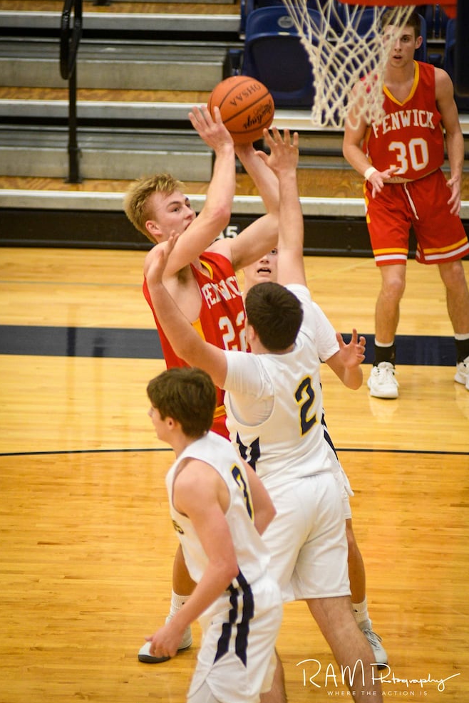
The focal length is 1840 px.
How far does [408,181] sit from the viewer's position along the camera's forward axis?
1118 centimetres

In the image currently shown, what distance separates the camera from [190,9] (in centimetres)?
2172

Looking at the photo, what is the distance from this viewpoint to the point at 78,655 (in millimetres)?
6078

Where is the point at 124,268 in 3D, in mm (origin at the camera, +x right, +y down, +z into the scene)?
(-1000, -757, 16719)

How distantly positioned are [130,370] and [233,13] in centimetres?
1059

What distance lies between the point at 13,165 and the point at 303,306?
563 inches

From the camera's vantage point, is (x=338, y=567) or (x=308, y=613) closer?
(x=338, y=567)

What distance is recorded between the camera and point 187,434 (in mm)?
4500

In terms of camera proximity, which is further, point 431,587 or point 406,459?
point 406,459

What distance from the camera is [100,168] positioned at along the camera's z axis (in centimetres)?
1911

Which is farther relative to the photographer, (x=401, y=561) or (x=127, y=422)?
(x=127, y=422)

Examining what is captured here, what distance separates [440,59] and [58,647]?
554 inches

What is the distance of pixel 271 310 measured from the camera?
5.00m

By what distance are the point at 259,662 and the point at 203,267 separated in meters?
2.29

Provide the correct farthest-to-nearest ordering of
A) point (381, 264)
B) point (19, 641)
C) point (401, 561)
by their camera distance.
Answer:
point (381, 264)
point (401, 561)
point (19, 641)

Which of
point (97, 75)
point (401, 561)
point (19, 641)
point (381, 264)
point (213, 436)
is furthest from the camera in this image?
point (97, 75)

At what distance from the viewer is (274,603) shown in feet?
14.8

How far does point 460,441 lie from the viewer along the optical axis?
9899 mm

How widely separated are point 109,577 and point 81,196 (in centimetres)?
1106

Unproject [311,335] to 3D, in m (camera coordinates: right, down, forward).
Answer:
(0.23, -0.05, 5.36)

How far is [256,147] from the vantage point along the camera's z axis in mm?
19000

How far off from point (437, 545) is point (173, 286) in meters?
2.06

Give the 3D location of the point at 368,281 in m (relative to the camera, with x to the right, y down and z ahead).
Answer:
(1.16, -0.61, 15.95)
